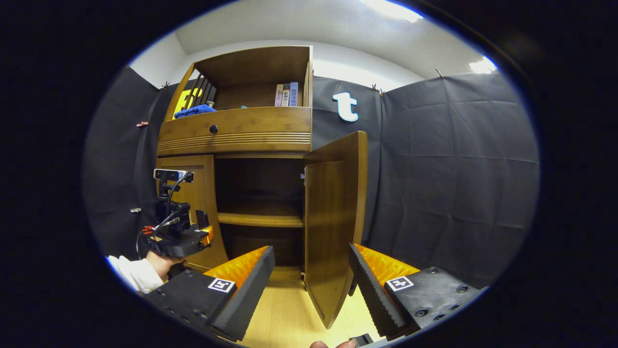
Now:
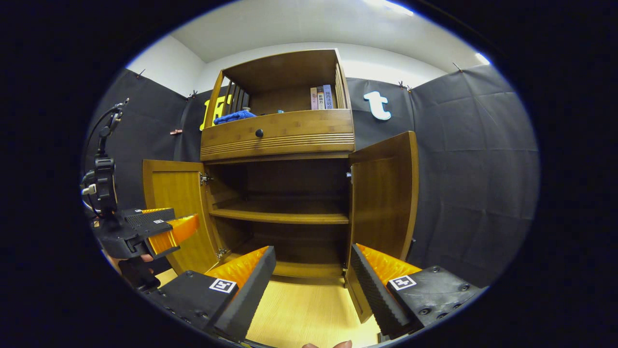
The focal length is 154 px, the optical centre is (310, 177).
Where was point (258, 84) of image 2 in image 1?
[227, 78]
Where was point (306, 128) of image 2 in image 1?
[261, 126]
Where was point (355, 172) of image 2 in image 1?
[308, 174]
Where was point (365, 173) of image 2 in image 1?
[317, 175]
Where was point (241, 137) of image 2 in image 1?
[196, 132]
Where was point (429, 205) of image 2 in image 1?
[392, 208]
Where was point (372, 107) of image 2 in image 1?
[340, 108]
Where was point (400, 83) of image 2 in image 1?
[374, 86]
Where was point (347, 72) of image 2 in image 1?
[320, 71]
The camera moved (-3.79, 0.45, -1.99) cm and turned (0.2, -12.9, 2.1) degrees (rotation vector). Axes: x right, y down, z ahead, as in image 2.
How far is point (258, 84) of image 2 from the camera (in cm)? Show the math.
In image 1: (227, 78)
Lens distortion: too large to triangulate
Depth ≈ 70.9 cm
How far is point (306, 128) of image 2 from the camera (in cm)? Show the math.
In image 1: (261, 126)
Lens distortion: too large to triangulate
Depth ≈ 44.2 cm
